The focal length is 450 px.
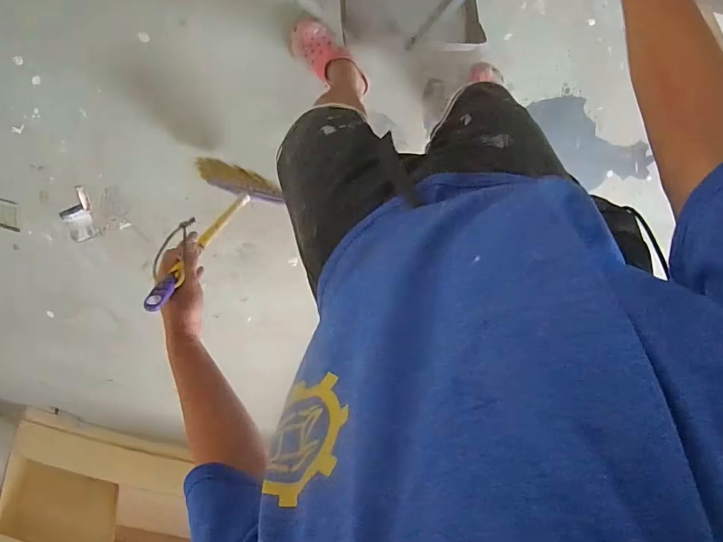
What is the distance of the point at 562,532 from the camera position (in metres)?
0.131

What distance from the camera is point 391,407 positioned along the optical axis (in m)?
0.227

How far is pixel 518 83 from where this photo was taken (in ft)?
4.007

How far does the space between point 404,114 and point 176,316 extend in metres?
0.931

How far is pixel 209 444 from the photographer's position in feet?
1.467

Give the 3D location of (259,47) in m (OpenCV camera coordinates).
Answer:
(-0.277, -0.598, 1.072)

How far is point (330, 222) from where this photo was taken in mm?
565

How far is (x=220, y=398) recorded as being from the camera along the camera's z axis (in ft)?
1.581

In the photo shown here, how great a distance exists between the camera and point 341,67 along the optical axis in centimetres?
105.6

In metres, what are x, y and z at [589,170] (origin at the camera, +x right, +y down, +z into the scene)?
(0.808, -0.367, 1.424)

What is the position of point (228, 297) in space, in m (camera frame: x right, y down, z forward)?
(-0.545, 0.104, 1.774)

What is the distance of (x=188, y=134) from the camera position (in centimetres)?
120.2

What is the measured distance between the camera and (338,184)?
59.5 centimetres

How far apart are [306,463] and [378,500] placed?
0.235 ft
